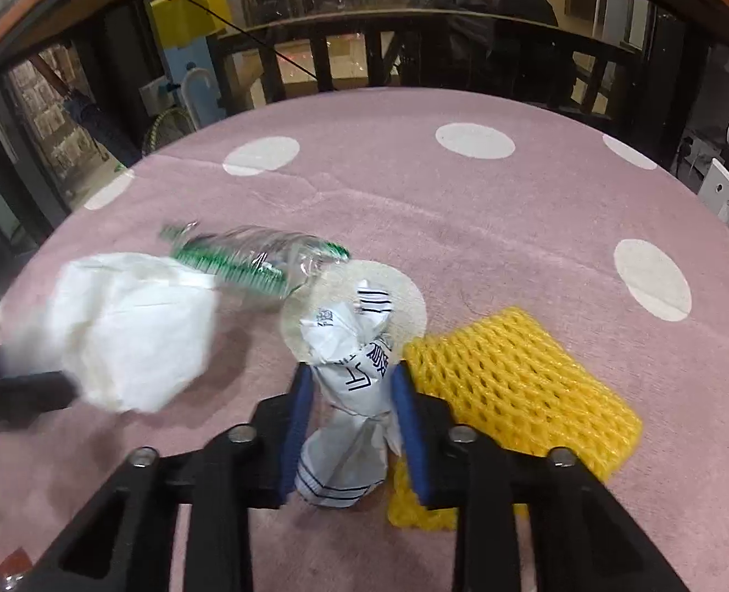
The z-distance from the camera to the point at (371, 535) is 10.4 cm.
Relative to the camera, the point at (597, 155) sits at a depth of 25.3 cm.
Between the point at (463, 333) and the point at (602, 213), the distance is 16.8 cm.
